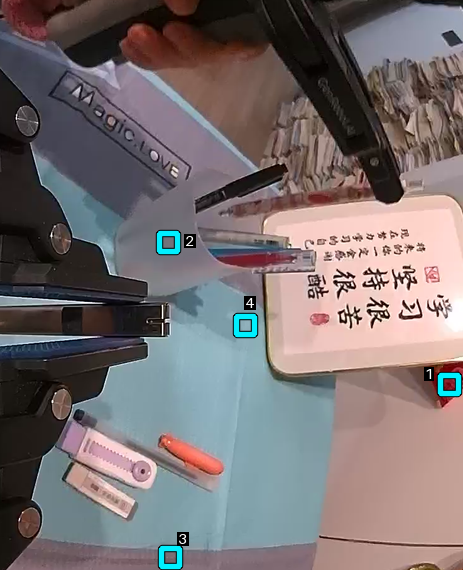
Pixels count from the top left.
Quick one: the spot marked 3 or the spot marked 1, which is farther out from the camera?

The spot marked 1.

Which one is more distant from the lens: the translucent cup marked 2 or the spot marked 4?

The spot marked 4.

